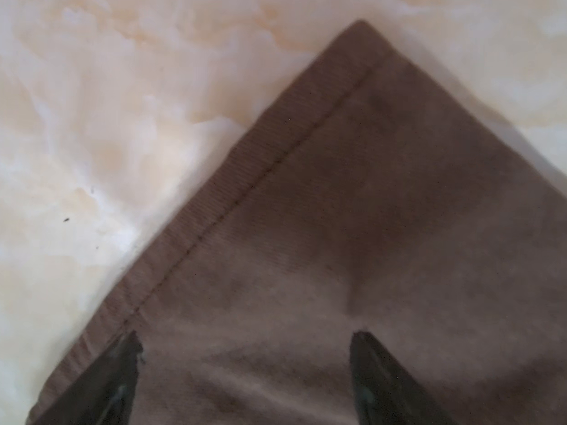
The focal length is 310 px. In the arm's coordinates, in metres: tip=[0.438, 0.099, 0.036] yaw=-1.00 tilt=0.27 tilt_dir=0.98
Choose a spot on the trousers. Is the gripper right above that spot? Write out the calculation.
Trousers: at (391, 213)
Where the gripper would land: (246, 312)
Error right in the image ≈ 0.048 m
Error up in the image ≈ 0.037 m
Image right, in the arm's axes = (cos(yaw), sin(yaw)) = (cos(-1.00), sin(-1.00)) = (0.540, -0.841)
Image up, in the arm's axes = (-sin(yaw), cos(yaw)) = (0.841, 0.540)
Move = error right × image right + error up × image up = 0.048 × (0.540, -0.841) + 0.037 × (0.841, 0.540) = (0.057, -0.020) m
New position = tip + move = (0.438, 0.099) + (0.057, -0.020) = (0.495, 0.079) m
Distance to move = √(0.057² + (-0.020)²) = 0.060 m
Lined up (within 0.02 m)? 0.060 ≥ 0.02, so no
